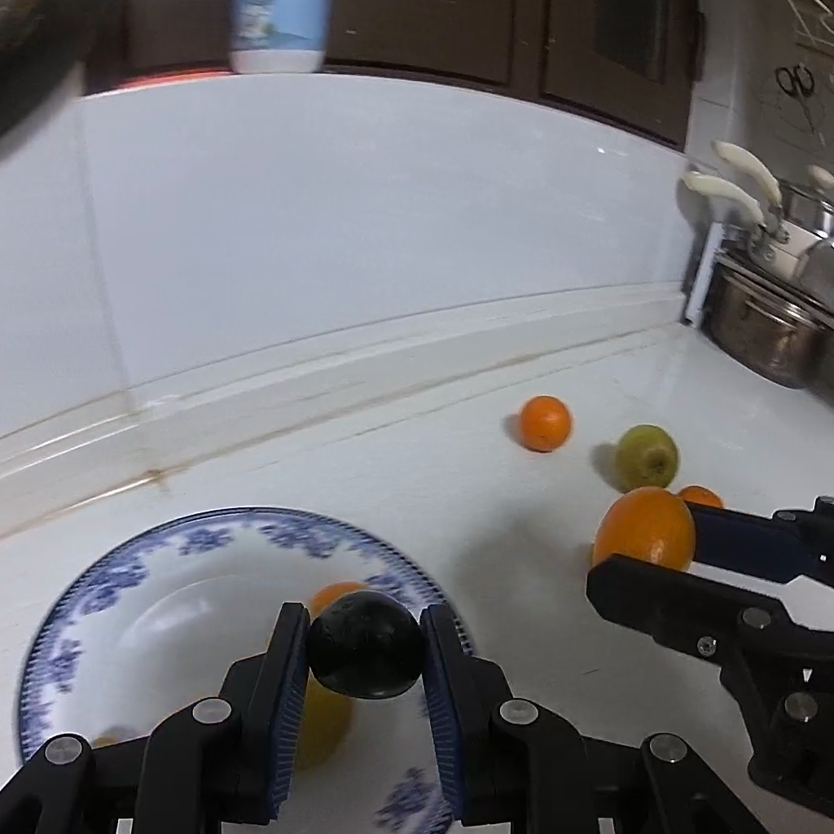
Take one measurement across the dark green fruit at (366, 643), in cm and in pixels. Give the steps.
True size: about 2.6 cm
Opposite edges: (366, 590), (366, 698)
Size in the image = 698 - 590 = 108 px
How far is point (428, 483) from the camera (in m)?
0.33
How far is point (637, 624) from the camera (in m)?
0.11
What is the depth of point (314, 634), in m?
0.11
